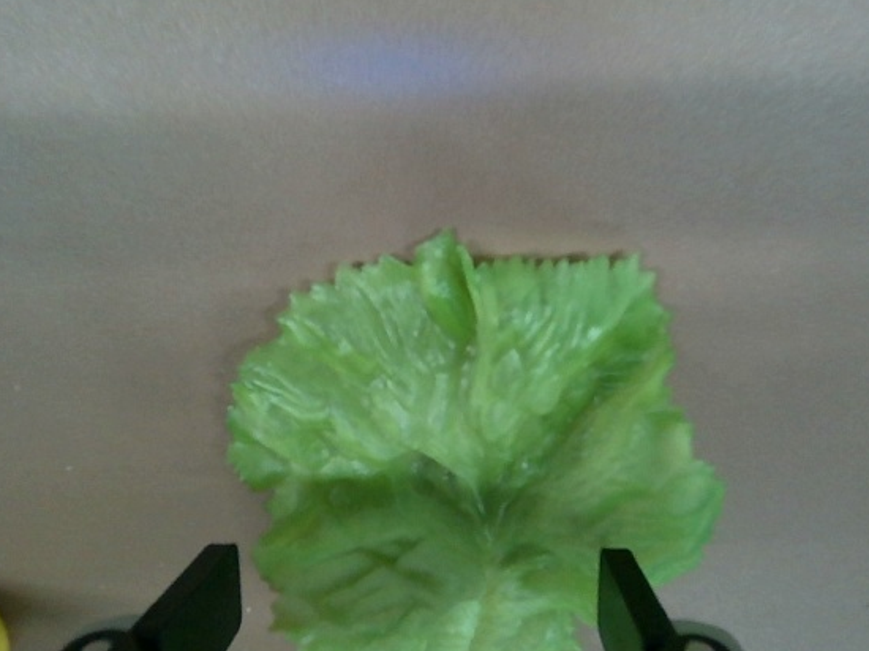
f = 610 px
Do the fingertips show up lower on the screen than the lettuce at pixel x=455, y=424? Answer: Yes.
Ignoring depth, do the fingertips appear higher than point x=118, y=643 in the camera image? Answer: Yes.
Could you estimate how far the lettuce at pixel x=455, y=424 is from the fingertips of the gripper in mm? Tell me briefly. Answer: My estimate: 44 millimeters.
